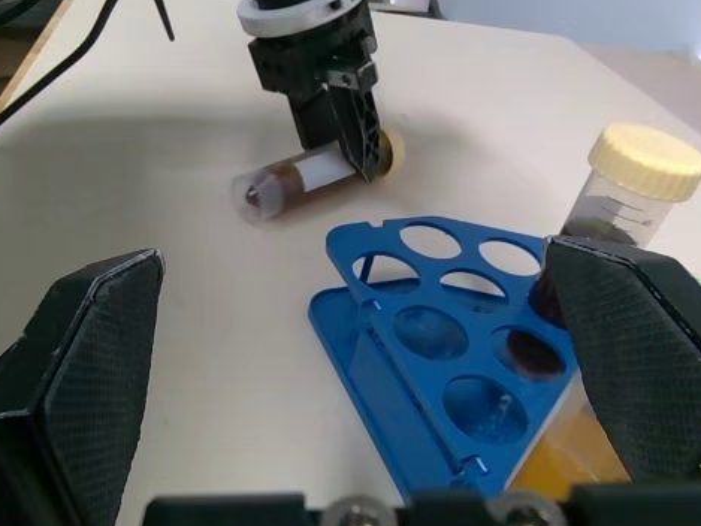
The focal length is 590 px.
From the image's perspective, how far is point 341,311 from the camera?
266 mm

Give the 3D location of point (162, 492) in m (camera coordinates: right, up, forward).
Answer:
(-0.061, -0.075, 0.188)

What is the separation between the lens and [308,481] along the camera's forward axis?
0.203 meters

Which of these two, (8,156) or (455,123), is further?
(455,123)

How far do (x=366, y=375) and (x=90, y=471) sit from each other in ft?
0.519

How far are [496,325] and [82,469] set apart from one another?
0.580 ft

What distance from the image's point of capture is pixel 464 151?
0.425 meters

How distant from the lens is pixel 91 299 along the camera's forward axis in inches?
2.89

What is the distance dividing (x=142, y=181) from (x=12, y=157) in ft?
0.242

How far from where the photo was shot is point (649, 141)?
0.197m

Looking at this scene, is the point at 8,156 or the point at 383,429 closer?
the point at 383,429

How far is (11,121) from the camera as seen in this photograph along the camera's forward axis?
13.31 inches

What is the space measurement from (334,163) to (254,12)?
0.089 m

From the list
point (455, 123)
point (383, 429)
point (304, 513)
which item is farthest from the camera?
point (455, 123)

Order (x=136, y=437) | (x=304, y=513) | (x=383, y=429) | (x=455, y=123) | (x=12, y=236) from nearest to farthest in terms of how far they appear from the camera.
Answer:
(x=304, y=513)
(x=136, y=437)
(x=383, y=429)
(x=12, y=236)
(x=455, y=123)

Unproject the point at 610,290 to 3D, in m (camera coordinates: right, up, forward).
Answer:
(0.036, -0.004, 0.086)

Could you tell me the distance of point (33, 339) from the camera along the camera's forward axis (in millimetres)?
65

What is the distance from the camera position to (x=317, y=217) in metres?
0.321

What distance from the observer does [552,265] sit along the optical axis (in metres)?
0.106

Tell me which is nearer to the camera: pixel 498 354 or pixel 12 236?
pixel 498 354

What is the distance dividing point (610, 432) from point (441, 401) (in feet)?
0.335

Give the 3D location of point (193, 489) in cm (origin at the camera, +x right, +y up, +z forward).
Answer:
(-5.2, -7.4, 19.1)

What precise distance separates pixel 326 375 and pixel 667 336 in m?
0.179
